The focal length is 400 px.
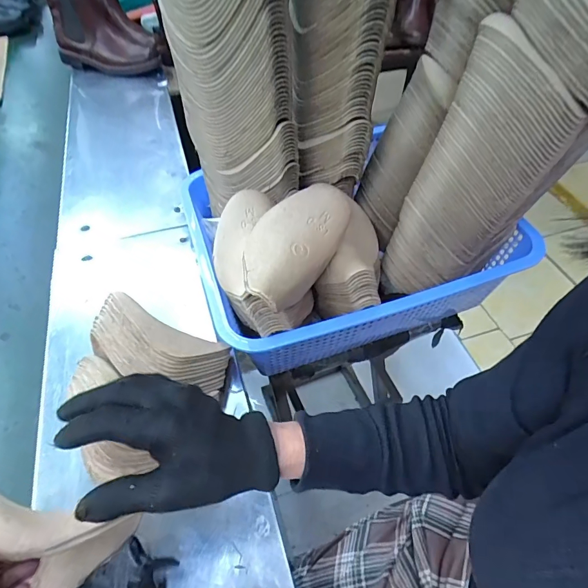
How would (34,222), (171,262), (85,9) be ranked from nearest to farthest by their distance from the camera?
(171,262)
(34,222)
(85,9)

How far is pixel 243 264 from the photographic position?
0.426m

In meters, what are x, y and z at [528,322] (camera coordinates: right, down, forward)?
(0.829, 0.102, 1.412)

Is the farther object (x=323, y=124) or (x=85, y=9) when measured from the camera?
(x=85, y=9)

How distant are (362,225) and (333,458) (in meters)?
0.304

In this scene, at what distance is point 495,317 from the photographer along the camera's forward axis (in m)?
1.392

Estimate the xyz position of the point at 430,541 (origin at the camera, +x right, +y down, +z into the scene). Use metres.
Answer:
(0.136, 0.247, 0.397)

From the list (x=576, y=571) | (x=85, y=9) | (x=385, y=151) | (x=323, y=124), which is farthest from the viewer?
(x=85, y=9)

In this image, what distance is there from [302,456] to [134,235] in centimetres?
48.9

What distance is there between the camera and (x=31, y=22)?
1.230 metres

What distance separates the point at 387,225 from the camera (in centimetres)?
62.5

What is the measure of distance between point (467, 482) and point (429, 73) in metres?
0.413

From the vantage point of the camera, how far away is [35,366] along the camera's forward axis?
522 millimetres

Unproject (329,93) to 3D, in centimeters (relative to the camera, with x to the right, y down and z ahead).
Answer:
(3.9, -22.2, 44.0)

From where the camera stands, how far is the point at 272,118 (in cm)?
43.5

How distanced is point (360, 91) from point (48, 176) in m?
0.668

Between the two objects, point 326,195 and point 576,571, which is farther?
point 326,195

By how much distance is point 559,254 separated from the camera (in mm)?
1504

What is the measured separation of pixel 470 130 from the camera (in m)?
0.374

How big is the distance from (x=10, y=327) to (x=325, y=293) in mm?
443

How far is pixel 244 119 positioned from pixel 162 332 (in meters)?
0.250

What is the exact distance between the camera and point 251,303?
0.413m

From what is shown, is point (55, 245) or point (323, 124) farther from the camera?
point (55, 245)
